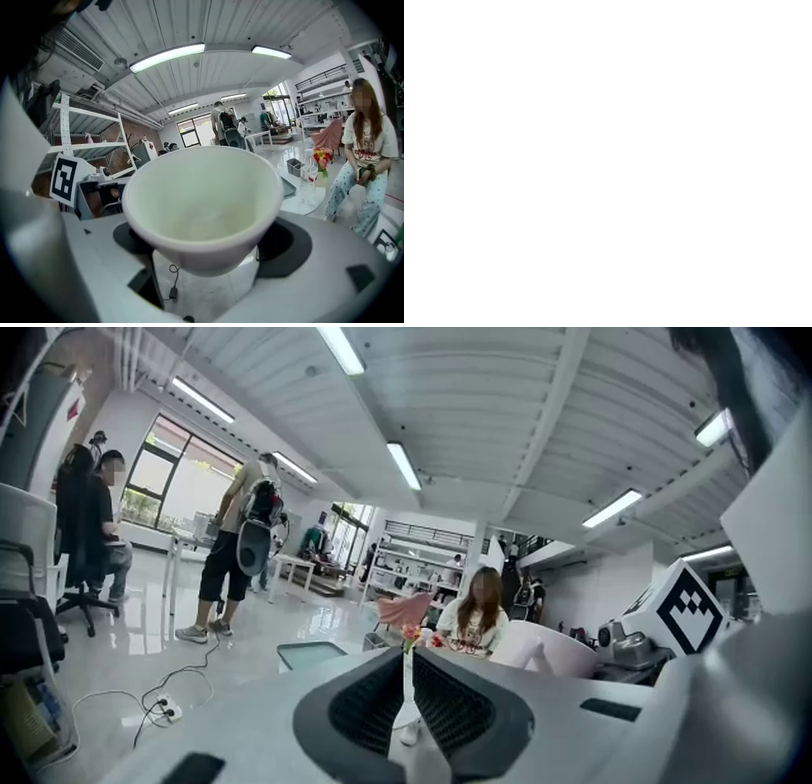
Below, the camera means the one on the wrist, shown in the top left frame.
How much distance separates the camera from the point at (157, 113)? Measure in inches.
141.4 inches, roughly.
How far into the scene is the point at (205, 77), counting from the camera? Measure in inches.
Somewhere near 89.3 inches.
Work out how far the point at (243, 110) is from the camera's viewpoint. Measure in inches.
It's about 178.5 inches away.
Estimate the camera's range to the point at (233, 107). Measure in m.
That's 4.495 meters.
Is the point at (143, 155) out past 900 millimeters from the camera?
Yes.
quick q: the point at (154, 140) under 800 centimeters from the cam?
Yes.
